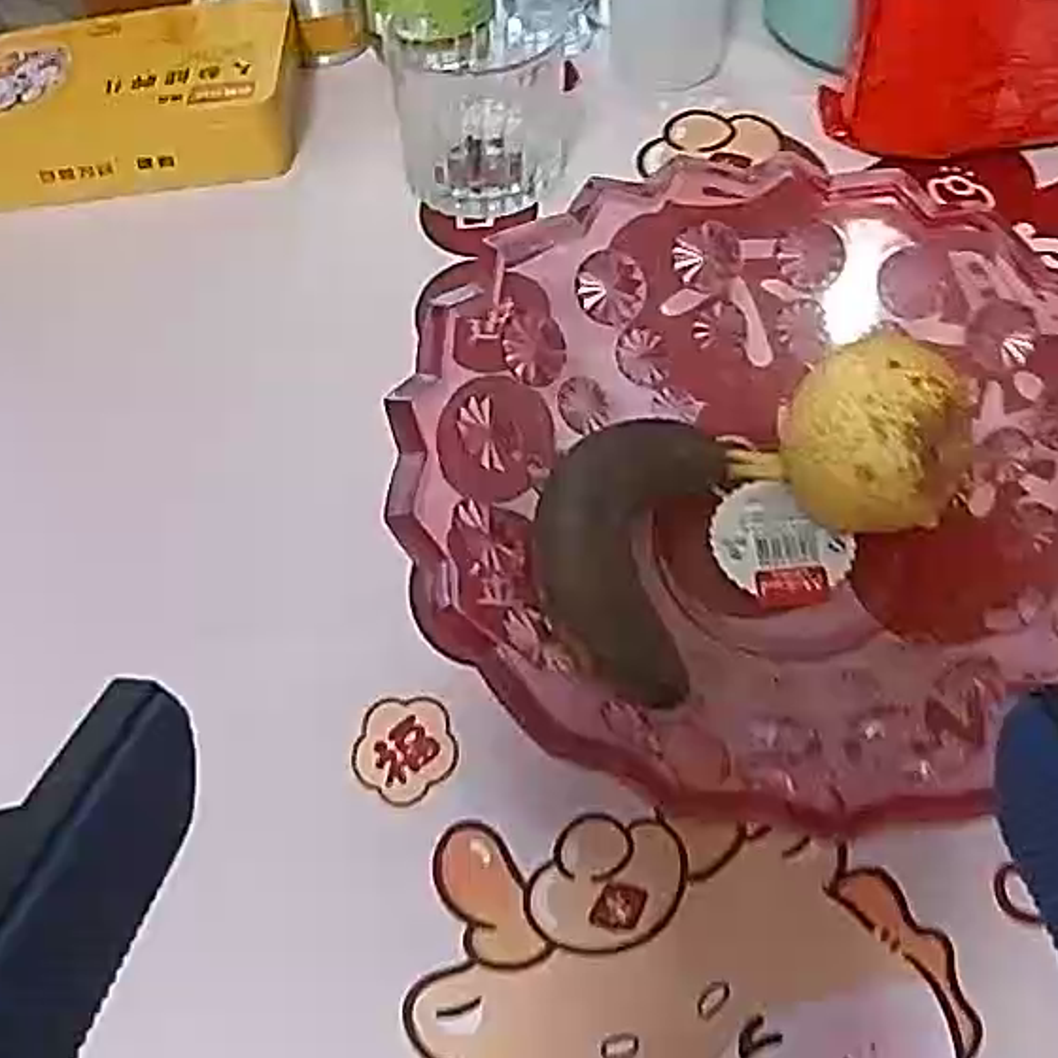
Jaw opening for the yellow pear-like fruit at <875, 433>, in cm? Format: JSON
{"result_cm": 6.8}
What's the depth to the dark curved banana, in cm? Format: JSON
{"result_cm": 39.3}
